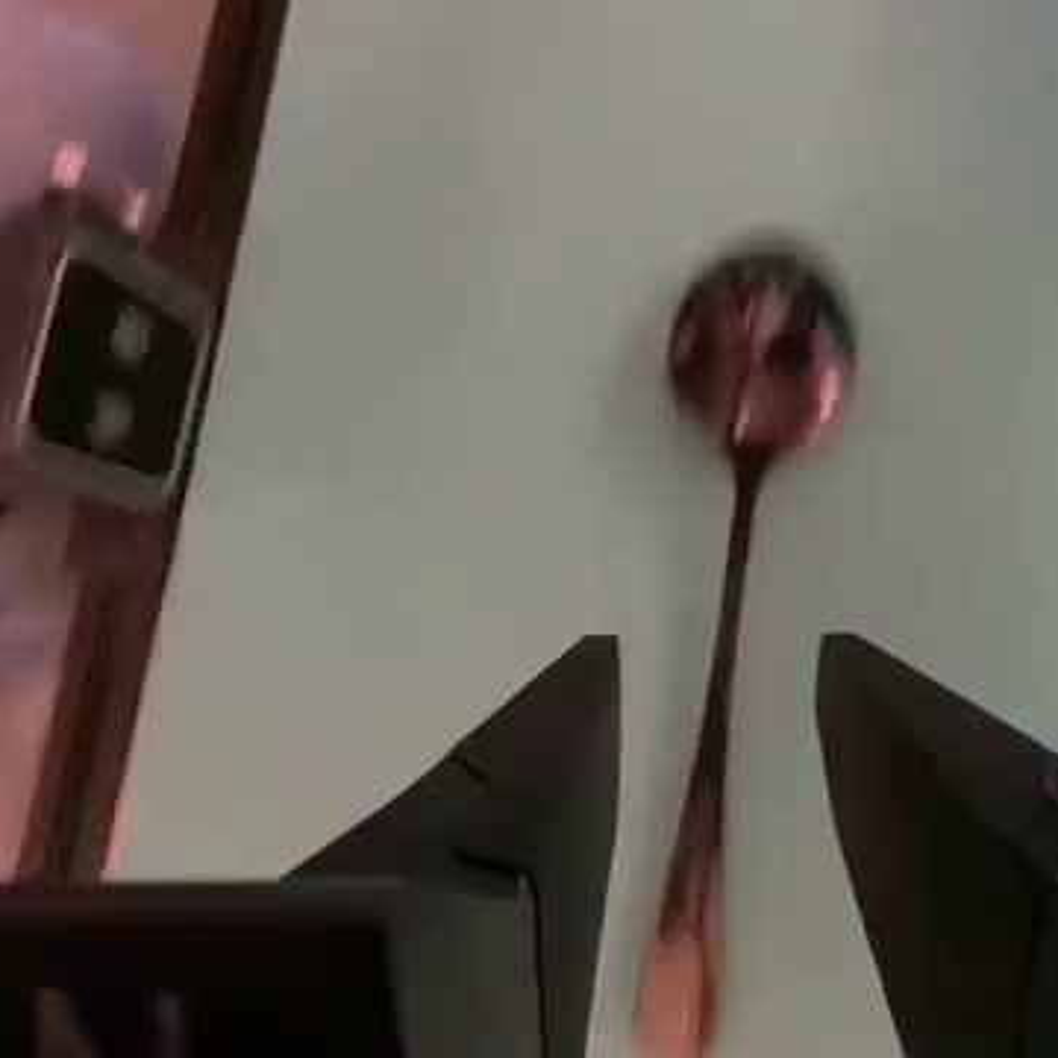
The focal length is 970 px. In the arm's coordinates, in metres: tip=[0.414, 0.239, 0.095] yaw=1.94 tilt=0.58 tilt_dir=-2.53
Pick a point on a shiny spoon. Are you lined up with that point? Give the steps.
Shiny spoon: pixel (762, 354)
Going straight down, the gripper lands at: (768, 703)
Gap right in the picture ≈ 0.000 m
Gap up in the picture ≈ 0.070 m
Picture right, in the arm's axes = (cos(yaw), sin(yaw)) = (cos(1.94), sin(1.94)) = (-0.361, 0.933)
Picture up, in the arm's axes = (-sin(yaw), cos(yaw)) = (-0.933, -0.361)
Move = gap right · picture right + gap up · picture up = 0.000 · (-0.361, 0.933) + 0.070 · (-0.933, -0.361) = (-0.065, -0.025) m
Goal = tip + move = (0.414, 0.239) + (-0.065, -0.025) = (0.349, 0.214) m
Distance to move = √((-0.065)² + (-0.025)²) = 0.070 m
Lined up (within 0.02 m)? 0.070 ≥ 0.02, so no
